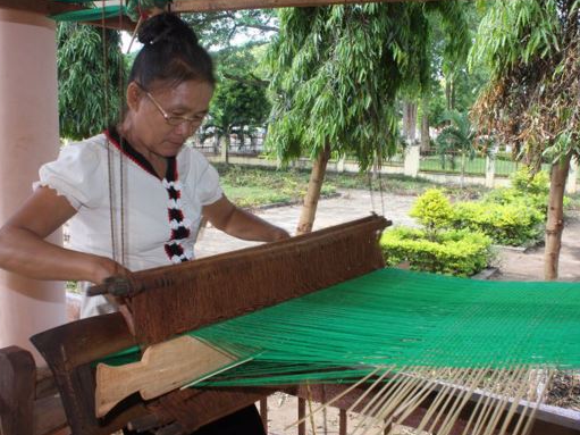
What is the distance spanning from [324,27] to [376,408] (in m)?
3.83

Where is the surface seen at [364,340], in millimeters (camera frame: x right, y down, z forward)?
(140, 229, 1074)

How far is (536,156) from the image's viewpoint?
4.41 meters

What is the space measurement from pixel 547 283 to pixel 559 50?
3.04 metres

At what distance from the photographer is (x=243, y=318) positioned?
3.67 ft

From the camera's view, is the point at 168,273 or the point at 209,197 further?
the point at 209,197

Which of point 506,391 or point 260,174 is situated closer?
point 506,391

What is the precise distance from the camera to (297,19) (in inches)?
175

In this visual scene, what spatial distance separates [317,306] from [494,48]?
3.62m

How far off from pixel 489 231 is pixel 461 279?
812 centimetres

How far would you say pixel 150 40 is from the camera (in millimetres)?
1231

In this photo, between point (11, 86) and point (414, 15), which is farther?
point (414, 15)

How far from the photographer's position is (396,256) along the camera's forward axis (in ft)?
22.9

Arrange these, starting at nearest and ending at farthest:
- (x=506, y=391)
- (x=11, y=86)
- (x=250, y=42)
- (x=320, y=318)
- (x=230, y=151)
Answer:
(x=506, y=391) < (x=320, y=318) < (x=11, y=86) < (x=250, y=42) < (x=230, y=151)

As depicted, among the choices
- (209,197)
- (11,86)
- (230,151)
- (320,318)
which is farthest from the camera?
(230,151)

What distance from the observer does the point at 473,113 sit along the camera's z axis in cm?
464

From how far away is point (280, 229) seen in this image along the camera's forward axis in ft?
5.30

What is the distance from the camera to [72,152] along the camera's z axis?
3.87ft

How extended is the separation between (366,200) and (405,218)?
2.98 meters

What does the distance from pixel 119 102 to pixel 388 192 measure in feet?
48.4

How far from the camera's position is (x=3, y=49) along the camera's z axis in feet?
7.66

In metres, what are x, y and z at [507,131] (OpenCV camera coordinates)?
(1.73, -0.69, 4.53)

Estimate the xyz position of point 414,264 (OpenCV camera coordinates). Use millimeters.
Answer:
(1503, 560, 6888)
